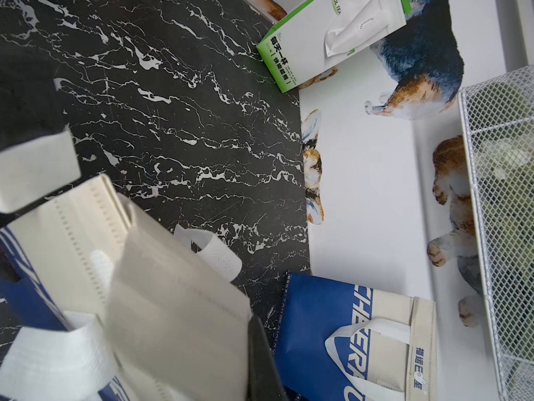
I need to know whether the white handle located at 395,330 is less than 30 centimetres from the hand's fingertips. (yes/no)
no
